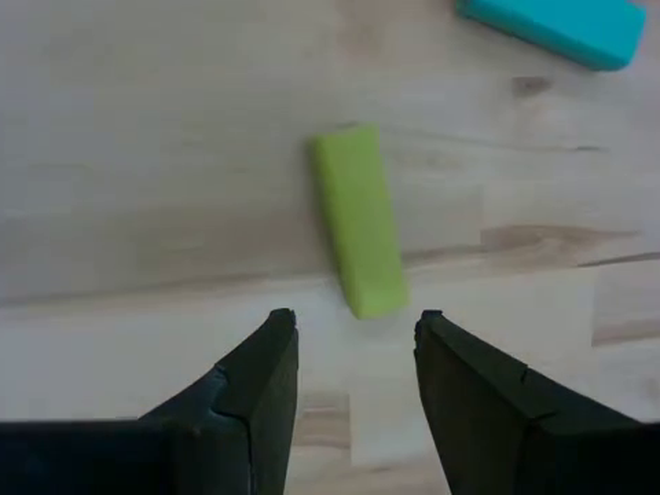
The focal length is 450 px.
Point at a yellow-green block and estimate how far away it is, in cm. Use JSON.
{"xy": [345, 149], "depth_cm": 16.8}
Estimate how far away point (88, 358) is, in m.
0.179
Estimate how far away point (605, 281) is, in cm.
22.0
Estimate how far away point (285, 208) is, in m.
0.181
